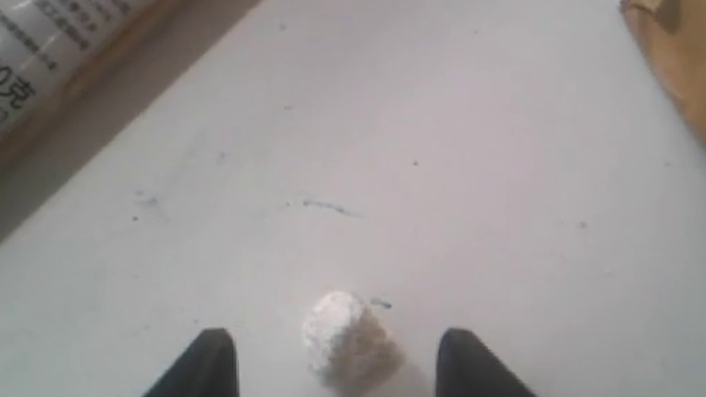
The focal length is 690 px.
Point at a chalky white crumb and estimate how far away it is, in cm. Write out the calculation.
Position in the image: (351, 340)
Edge pixels: (310, 369), (376, 319)
Apparent size = sqrt((376 - 310)^2 + (369 - 319)^2) = 83 px
Real size ≈ 1.8 cm
Depth = focal length * real size / apparent size = 690 * 1.8 / 83 = 15.0 cm
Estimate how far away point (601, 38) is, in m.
0.176
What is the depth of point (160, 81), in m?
0.179
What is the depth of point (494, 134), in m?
0.169
